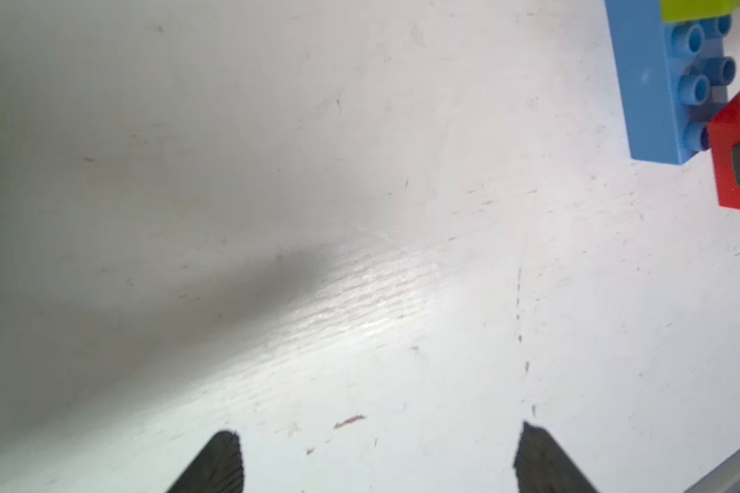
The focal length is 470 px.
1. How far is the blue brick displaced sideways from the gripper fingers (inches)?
My estimate is 3.7 in right.
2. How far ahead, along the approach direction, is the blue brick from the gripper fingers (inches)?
Around 3.6 in forward.
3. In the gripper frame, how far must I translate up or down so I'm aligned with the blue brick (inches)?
Looks like 2.0 in up.
